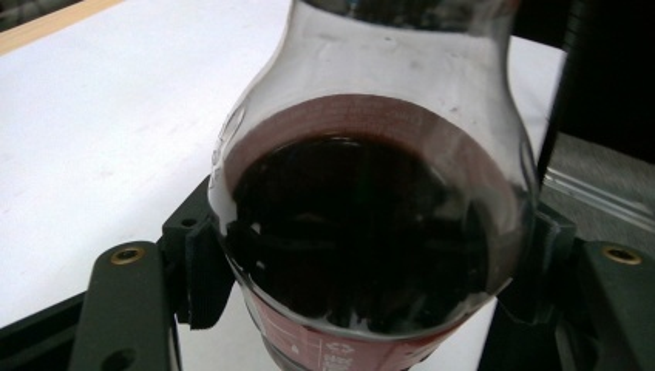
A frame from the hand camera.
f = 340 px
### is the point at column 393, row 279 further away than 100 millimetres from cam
no

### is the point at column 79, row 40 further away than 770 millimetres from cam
no

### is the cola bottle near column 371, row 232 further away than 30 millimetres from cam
yes

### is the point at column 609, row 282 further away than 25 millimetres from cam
yes

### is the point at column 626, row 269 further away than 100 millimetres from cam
no

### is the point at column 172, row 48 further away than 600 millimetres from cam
no

